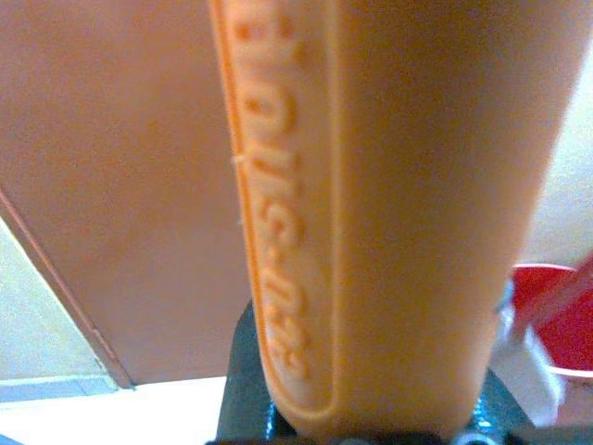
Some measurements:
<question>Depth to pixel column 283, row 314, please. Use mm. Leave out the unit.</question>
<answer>65</answer>
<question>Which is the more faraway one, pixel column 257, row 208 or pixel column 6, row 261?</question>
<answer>pixel column 6, row 261</answer>
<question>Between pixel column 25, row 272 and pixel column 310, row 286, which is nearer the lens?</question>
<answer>pixel column 310, row 286</answer>
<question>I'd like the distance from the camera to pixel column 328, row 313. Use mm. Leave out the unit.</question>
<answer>60</answer>
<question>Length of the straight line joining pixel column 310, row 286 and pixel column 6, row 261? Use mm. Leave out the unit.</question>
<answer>1003</answer>
